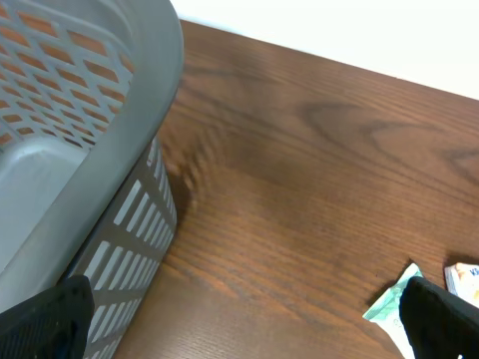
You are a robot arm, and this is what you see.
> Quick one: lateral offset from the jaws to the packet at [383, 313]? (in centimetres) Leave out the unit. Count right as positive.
14.7
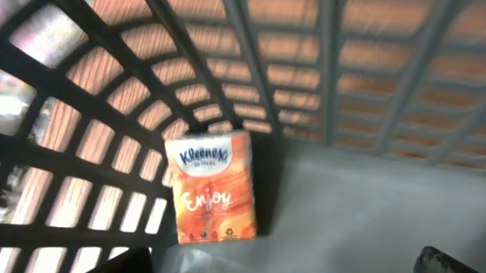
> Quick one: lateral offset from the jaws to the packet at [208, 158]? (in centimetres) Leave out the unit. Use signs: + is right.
-4.7
